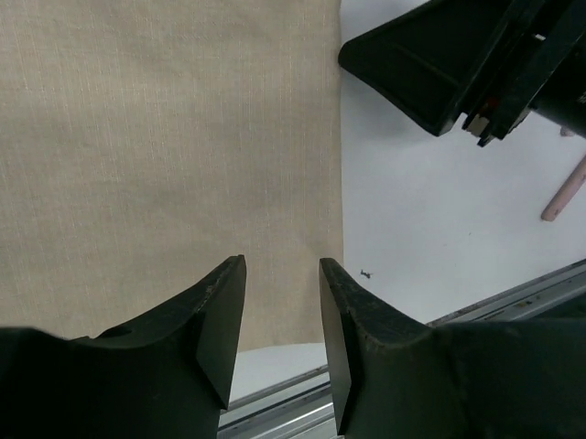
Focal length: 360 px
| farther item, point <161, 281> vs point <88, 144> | Point <161, 281>. |
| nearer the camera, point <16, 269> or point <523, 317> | Point <16, 269>. |
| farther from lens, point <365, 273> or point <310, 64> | Point <365, 273>. |
